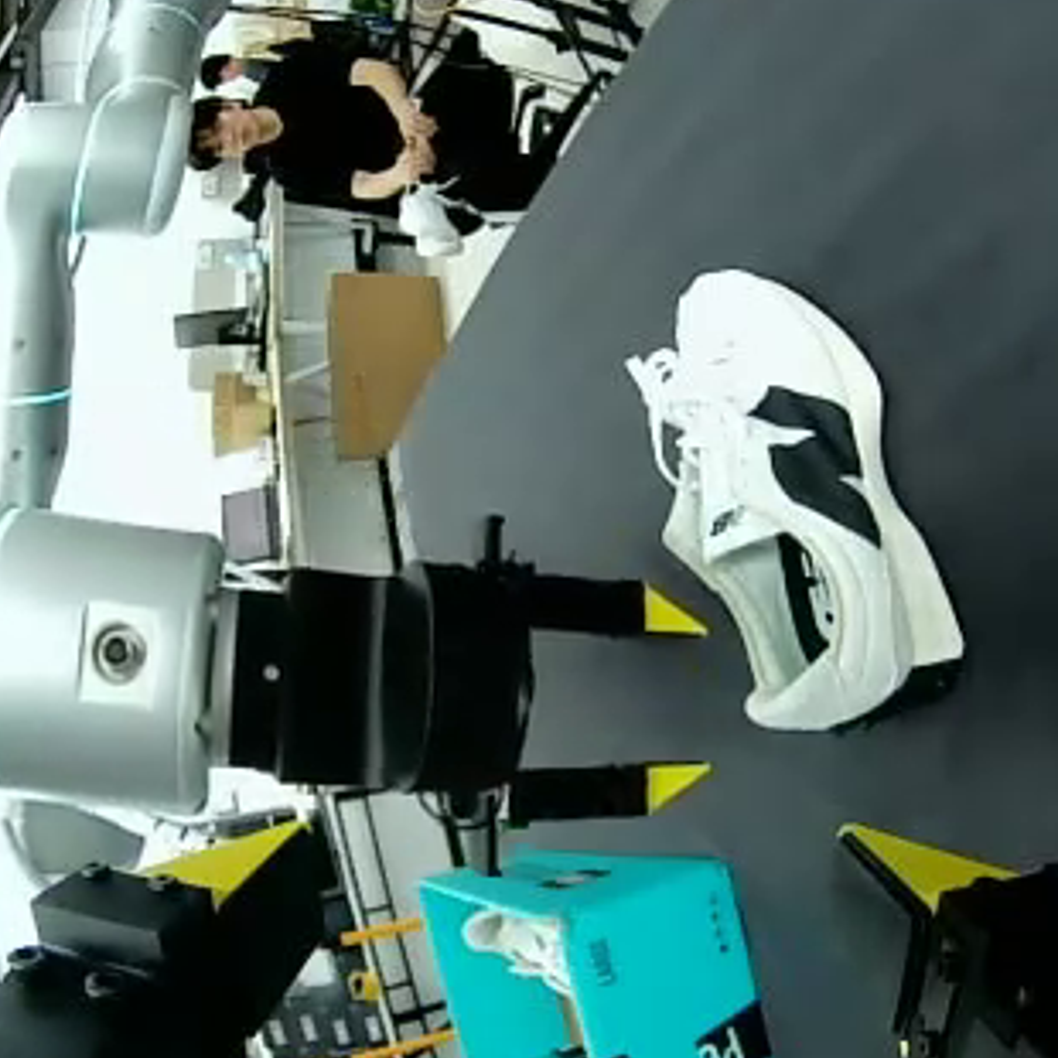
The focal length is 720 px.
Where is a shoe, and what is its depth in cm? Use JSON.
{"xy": [783, 517], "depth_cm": 34.1}
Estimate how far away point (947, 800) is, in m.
0.36
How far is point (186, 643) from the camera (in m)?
0.18
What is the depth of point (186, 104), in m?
0.47
